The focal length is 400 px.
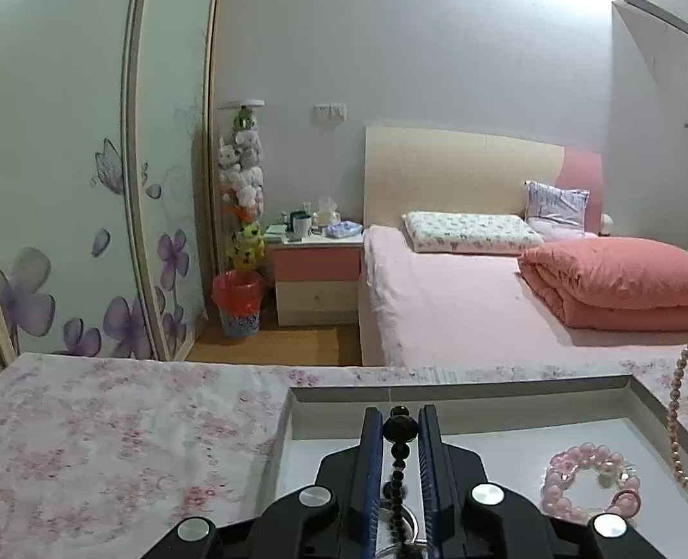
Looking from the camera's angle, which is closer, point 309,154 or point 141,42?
point 141,42

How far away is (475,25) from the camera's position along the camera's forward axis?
190.3 centimetres

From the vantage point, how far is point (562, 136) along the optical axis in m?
2.087

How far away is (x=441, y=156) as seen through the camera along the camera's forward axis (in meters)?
2.103

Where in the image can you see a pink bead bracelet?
(589, 478)

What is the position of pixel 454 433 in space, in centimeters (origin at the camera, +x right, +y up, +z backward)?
(8.9, -12.7, -30.0)

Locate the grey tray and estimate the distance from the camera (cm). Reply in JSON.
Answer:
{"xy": [466, 394], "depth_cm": 31.4}

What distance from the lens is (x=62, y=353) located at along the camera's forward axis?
94.0cm

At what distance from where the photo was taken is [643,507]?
0.635 feet

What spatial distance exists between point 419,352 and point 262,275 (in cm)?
132.2

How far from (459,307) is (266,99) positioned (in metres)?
1.599

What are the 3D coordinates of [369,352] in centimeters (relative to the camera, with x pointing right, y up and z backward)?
(9.2, -26.4, -143.2)

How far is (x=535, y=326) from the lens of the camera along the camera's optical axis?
1.148m

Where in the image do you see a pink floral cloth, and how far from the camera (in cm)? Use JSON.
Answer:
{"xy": [80, 449], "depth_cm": 27.4}

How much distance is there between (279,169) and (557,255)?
1.550 m

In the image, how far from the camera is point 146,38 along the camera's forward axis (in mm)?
1232

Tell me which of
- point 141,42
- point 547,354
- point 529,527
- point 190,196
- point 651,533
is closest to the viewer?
point 529,527

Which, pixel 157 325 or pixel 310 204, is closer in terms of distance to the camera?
pixel 157 325

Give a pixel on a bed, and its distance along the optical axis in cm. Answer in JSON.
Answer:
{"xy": [466, 301], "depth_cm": 132.1}

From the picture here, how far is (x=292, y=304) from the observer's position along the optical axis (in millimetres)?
2079

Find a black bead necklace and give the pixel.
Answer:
[400,468]

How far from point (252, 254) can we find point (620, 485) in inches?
80.09
